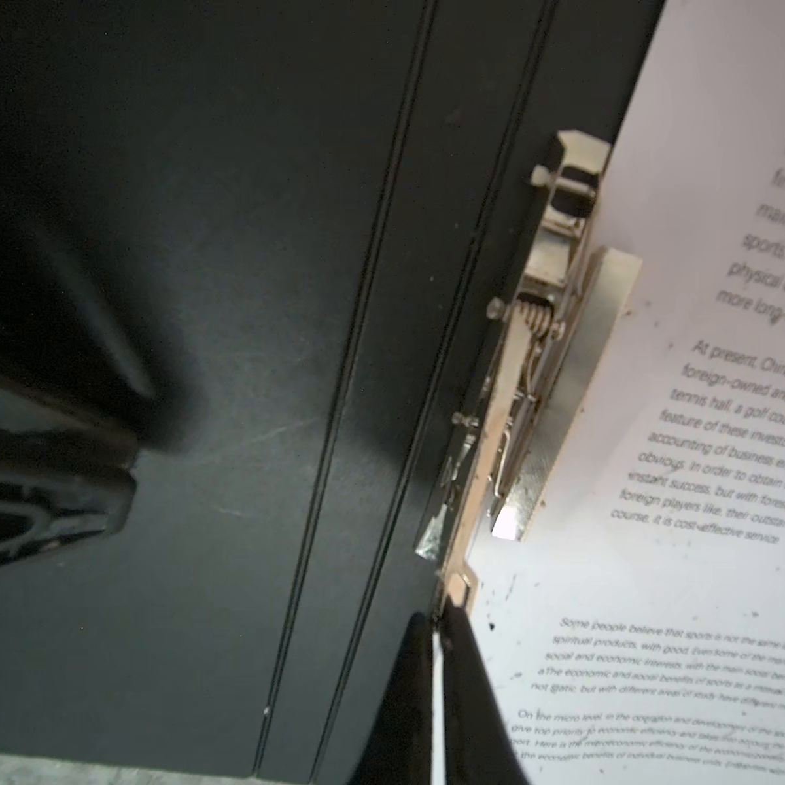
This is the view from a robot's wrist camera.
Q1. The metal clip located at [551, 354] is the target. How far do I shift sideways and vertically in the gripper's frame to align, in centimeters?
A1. The gripper should go 2.7 cm right and 5.0 cm up.

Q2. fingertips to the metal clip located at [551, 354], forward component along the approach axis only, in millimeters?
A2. 28 mm or so.

